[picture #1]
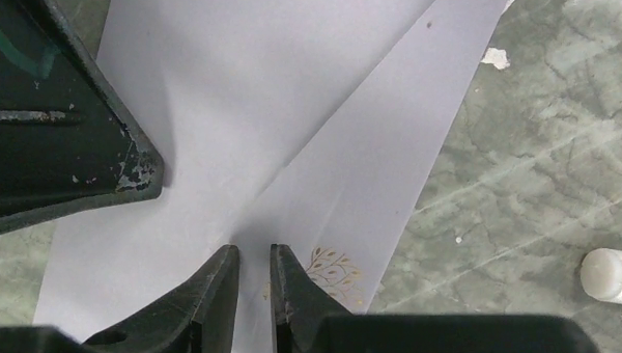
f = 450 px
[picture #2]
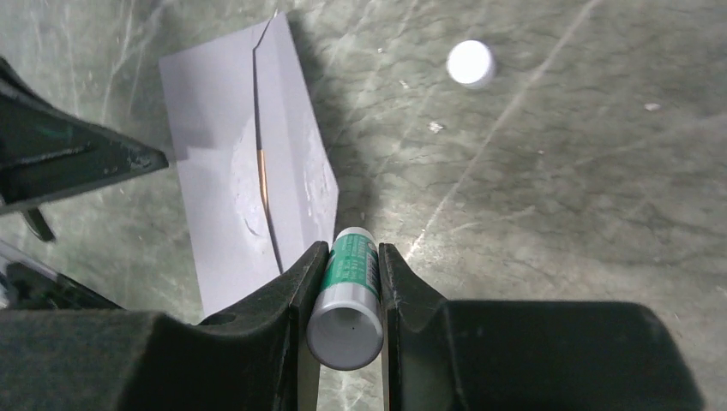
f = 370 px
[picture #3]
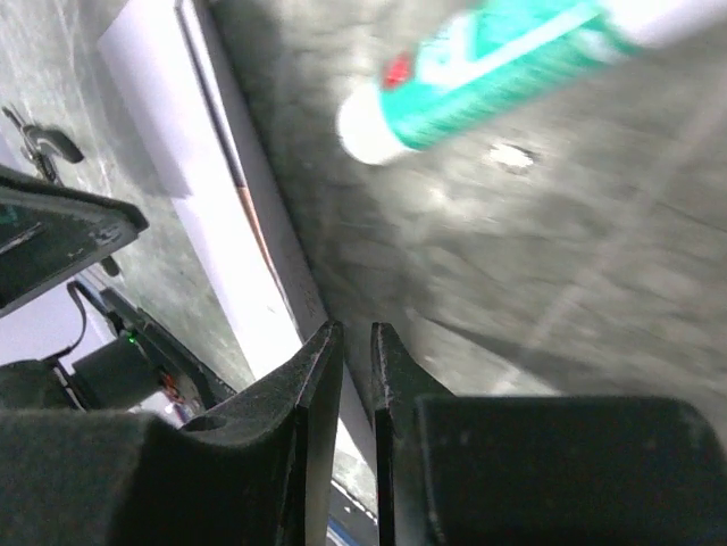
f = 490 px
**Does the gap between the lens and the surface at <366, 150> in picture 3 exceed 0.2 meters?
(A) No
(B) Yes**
A

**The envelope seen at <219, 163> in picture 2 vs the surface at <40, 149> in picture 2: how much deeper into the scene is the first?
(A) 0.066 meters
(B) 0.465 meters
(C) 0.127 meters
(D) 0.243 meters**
A

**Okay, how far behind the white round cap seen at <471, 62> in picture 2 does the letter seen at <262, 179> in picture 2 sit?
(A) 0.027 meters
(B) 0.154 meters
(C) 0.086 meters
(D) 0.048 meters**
C

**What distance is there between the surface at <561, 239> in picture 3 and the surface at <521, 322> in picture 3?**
0.029 meters

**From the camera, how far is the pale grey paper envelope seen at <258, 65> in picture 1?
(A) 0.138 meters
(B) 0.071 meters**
A

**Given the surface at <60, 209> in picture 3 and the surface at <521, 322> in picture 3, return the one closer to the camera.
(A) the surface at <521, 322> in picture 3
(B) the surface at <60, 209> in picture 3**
A

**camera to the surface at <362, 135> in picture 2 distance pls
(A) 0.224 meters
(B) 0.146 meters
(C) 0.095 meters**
A

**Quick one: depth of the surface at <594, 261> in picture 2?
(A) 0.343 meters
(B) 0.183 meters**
B

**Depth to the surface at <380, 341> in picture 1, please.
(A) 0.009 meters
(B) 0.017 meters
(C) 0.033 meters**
C

